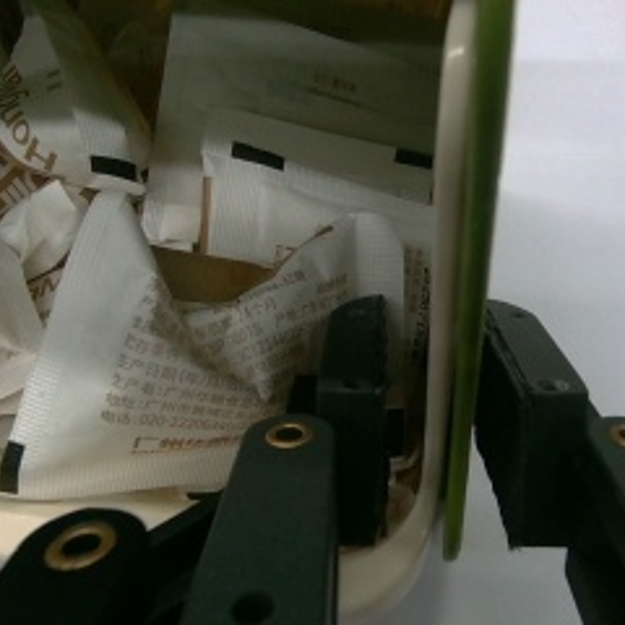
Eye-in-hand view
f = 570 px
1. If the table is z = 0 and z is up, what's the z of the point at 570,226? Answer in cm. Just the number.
0.0
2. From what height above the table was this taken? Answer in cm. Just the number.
14.1
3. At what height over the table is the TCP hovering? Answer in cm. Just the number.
4.7
